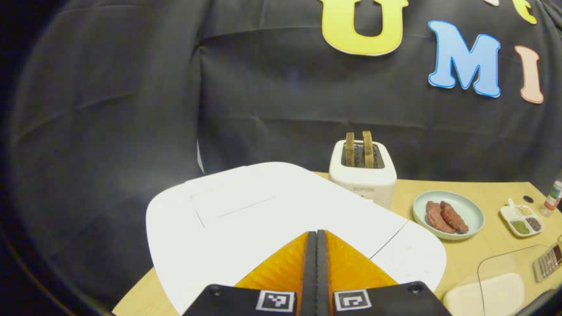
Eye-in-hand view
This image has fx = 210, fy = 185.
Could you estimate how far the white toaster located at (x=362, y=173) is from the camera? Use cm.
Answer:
The depth is 38.1 centimeters.
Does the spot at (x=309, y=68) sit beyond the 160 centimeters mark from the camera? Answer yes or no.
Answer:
no
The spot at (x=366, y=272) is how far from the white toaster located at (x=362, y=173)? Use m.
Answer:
My estimate is 0.318 meters.
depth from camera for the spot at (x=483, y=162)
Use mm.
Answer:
It's roughly 543 millimeters from the lens.
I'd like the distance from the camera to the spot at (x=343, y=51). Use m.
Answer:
0.595 meters, roughly.
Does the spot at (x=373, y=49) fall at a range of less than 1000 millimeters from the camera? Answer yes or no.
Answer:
yes
